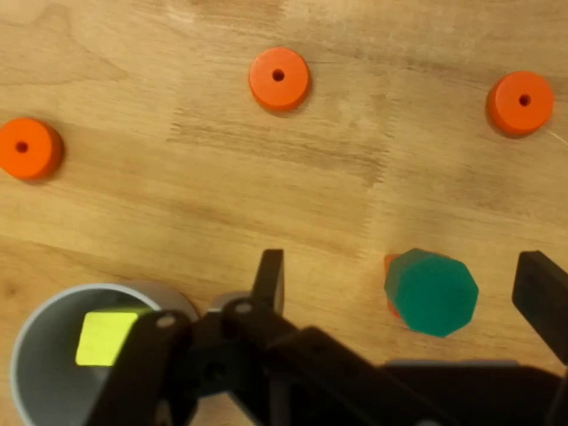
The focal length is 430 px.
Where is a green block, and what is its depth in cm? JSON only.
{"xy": [431, 294], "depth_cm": 19.9}
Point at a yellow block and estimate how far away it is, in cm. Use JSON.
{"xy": [106, 338], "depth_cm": 23.0}
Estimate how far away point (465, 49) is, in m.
0.27
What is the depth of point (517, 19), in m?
0.27
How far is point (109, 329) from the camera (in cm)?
23.0
